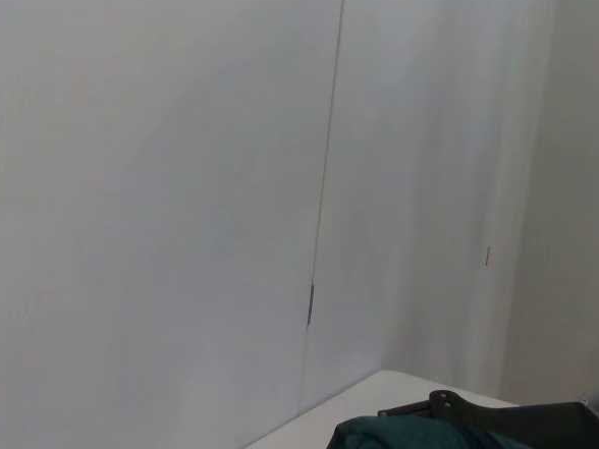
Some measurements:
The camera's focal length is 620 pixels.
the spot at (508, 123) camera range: 124.1 cm
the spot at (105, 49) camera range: 37.2 cm
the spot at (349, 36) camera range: 63.0 cm
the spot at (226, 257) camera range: 50.7 cm
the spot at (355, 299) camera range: 73.8 cm
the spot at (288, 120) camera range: 55.6 cm
